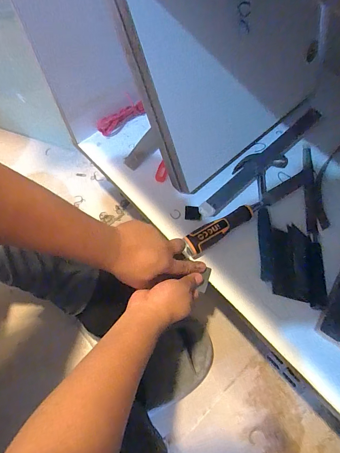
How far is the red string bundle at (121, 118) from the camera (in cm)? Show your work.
Edge pixels: (98, 130), (144, 107)
True size ≈ 10.6 cm
Size in pixels = √((144 - 98)² + (130 - 107)²) = 51 px
Focal length ≈ 290 px
Depth = focal length × true size / size in pixels = 290 × 10.6 / 51 = 60.3 cm
